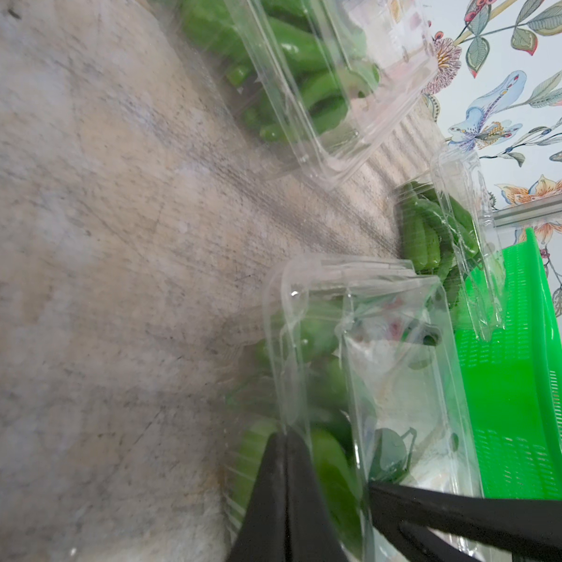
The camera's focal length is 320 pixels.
<question>sideways offset the green basket at <512, 367> vs gripper
(Unit: millimetres) Count right as positive.</question>
<answer>215</answer>
<question>How far does the arm still need to advance before the fingertips are even with the green basket at <512, 367> (millimetres)?</question>
<answer>169</answer>
